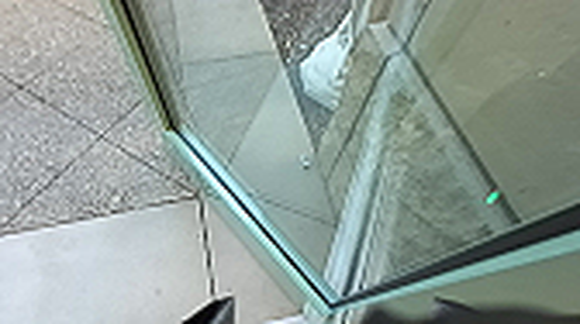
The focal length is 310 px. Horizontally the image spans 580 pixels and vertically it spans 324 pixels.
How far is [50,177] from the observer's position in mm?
1249

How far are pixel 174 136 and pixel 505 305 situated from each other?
0.906m

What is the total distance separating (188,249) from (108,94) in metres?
0.803

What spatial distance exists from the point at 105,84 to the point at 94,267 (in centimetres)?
81.6

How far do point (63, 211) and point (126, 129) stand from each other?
15.87 inches

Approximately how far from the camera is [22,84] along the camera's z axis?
1.421 meters

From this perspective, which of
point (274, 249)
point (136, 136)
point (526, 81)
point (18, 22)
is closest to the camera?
point (526, 81)

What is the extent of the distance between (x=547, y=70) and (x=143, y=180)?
4.375 feet

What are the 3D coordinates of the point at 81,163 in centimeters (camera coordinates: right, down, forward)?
(-86.2, 0.7, 129.2)

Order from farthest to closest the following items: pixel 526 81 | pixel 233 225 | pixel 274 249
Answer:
pixel 233 225
pixel 274 249
pixel 526 81

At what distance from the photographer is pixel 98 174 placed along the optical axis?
128.1 cm

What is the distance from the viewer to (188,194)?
4.204ft

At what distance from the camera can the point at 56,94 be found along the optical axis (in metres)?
1.402

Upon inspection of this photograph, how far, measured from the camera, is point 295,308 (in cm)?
106.5

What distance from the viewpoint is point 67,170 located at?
127.5cm

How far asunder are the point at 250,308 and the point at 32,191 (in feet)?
3.172

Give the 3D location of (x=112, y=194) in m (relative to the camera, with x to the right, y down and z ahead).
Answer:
(-0.711, 0.132, 1.253)

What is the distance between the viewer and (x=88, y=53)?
60.25 inches

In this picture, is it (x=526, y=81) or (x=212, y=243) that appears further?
(x=212, y=243)

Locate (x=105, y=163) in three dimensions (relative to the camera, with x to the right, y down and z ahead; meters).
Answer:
(-0.765, 0.007, 1.299)

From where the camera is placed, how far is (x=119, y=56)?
1.506m

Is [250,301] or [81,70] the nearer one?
[250,301]
